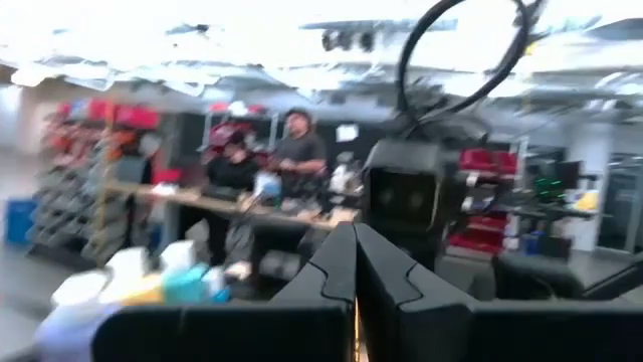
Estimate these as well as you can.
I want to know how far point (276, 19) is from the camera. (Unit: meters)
Somewhere near 3.48 metres.
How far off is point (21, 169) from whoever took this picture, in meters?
Depth: 4.19 metres.
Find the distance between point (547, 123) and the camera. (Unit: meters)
Point (547, 123) sits about 3.88 metres away.
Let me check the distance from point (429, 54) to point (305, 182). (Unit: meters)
Best guess: 2.61 metres.
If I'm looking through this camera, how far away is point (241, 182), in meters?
The depth is 2.77 metres.
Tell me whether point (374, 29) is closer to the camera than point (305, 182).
No.
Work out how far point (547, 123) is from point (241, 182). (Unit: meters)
Around 3.64 metres.
